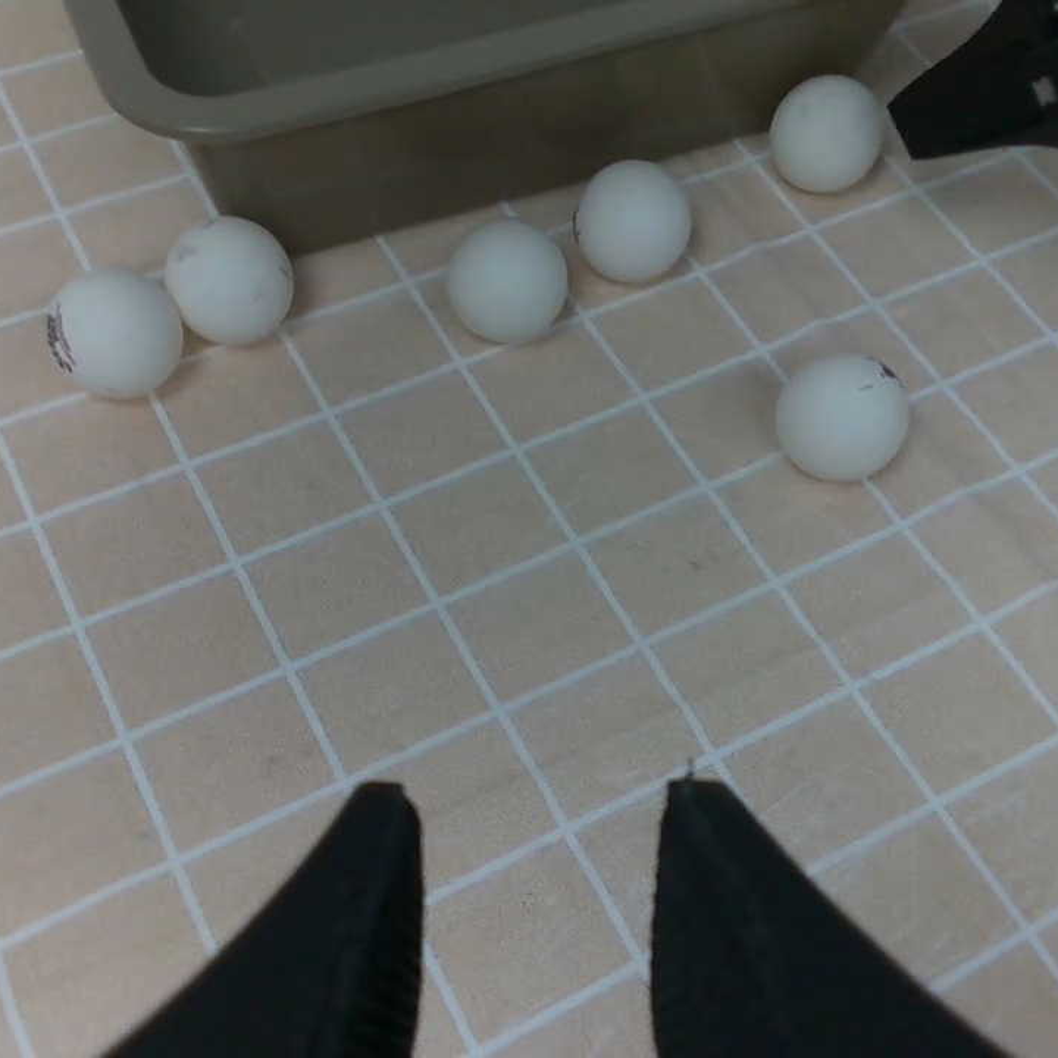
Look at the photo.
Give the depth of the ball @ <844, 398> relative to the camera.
39.7 cm

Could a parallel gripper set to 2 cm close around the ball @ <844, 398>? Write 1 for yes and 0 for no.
0

